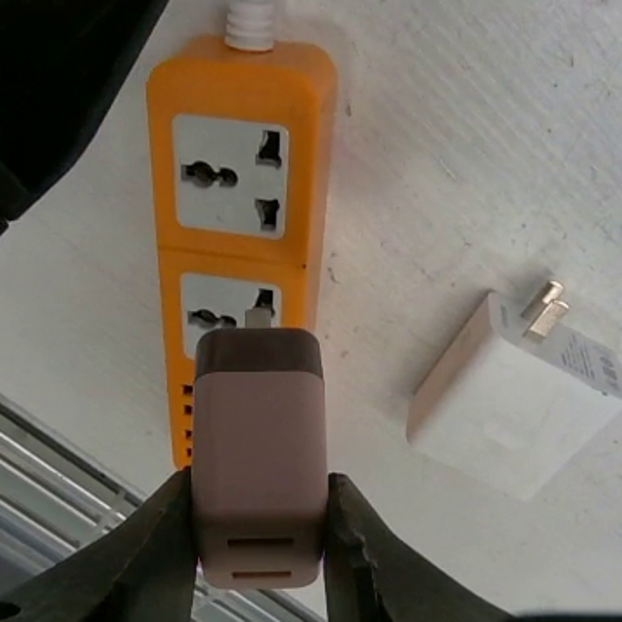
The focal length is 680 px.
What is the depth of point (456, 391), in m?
0.229
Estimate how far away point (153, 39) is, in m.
0.207
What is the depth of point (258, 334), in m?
0.144
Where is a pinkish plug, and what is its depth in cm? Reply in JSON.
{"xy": [259, 419], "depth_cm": 13.2}
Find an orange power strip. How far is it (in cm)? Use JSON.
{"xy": [244, 176], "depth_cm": 19.6}
